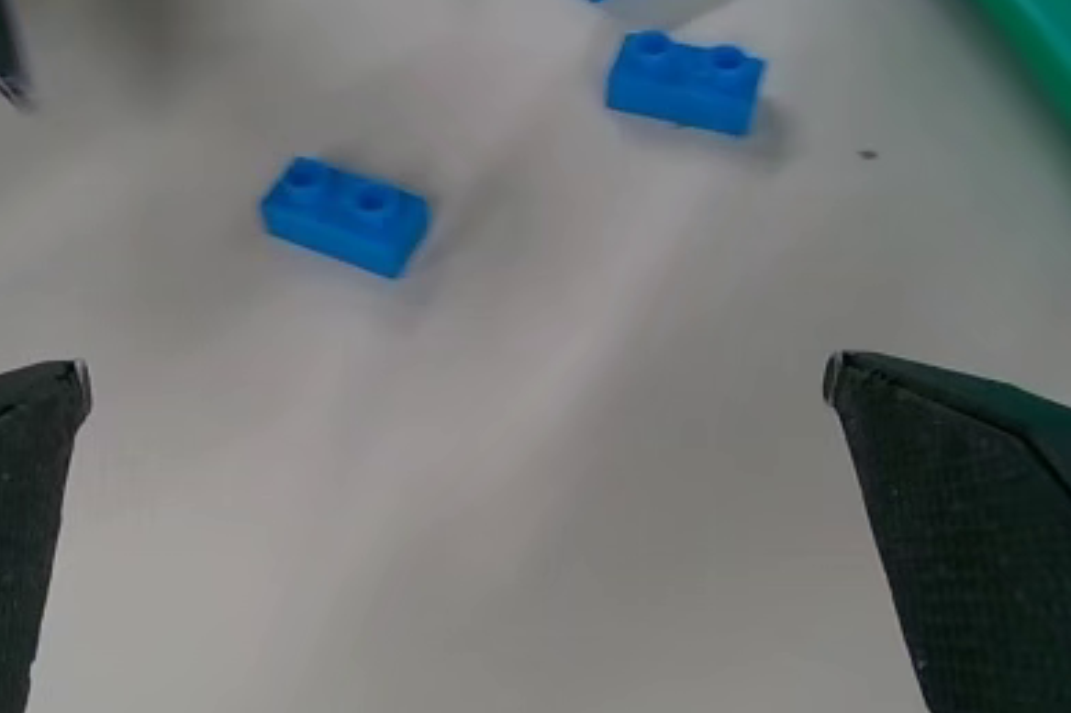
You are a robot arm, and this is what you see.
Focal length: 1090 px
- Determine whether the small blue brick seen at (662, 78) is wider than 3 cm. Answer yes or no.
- no
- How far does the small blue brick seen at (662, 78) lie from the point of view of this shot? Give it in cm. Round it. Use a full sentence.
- Along the camera's viewing axis, the small blue brick seen at (662, 78) is 23 cm out.
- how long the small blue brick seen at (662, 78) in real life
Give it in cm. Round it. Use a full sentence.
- In the real world, the longest dimension of the small blue brick seen at (662, 78) is about 3 cm.
